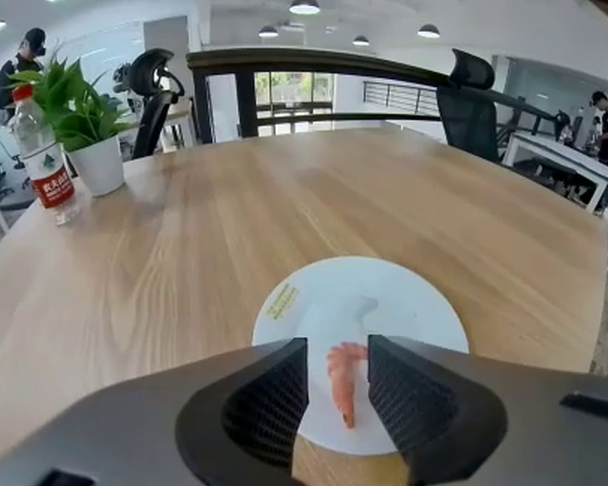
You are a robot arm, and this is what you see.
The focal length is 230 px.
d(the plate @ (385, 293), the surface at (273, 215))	17.3 centimetres
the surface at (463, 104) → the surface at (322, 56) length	70.0 centimetres
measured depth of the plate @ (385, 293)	18.0 centimetres
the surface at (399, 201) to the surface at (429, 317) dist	20.5 centimetres
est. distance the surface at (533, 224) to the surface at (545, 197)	19.9 centimetres
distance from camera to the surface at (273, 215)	29.1 centimetres
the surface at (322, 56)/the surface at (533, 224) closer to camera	the surface at (533, 224)
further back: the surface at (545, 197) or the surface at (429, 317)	the surface at (545, 197)
